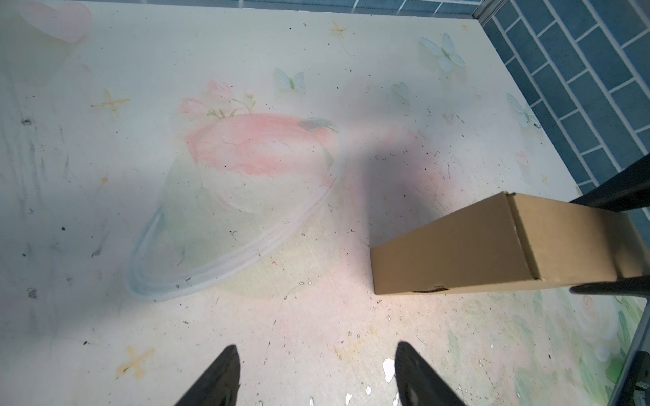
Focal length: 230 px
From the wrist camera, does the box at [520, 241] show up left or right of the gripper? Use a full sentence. In this image, the box at [520, 241] sits on the gripper's right.
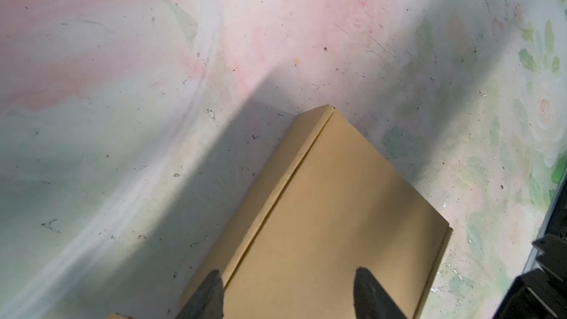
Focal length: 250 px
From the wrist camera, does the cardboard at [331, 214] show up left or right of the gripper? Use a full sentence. In this image, the cardboard at [331, 214] sits on the gripper's right.
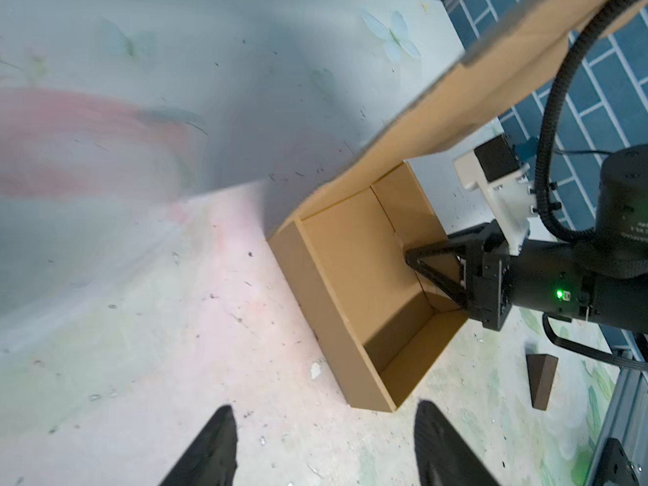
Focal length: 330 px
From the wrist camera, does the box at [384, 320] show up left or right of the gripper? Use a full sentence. In this image, the box at [384, 320] sits on the gripper's right.
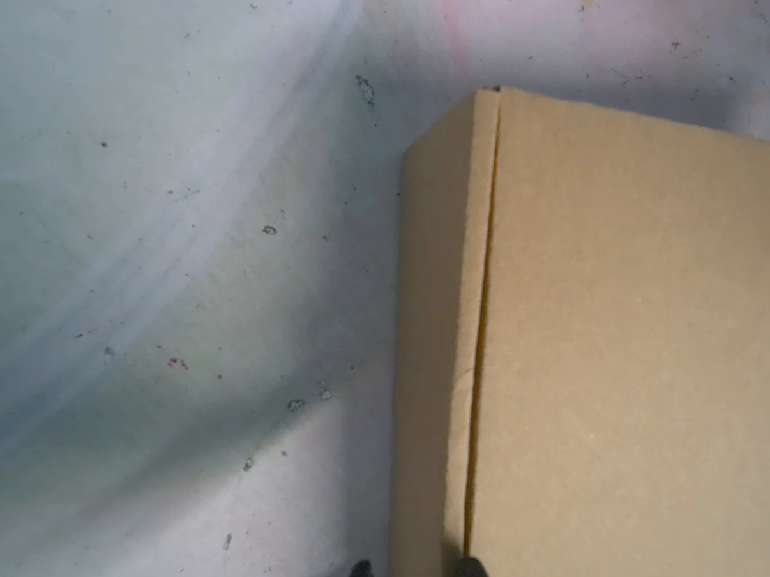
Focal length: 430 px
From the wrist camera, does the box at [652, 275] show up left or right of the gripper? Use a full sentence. In this image, the box at [652, 275] sits on the gripper's right.
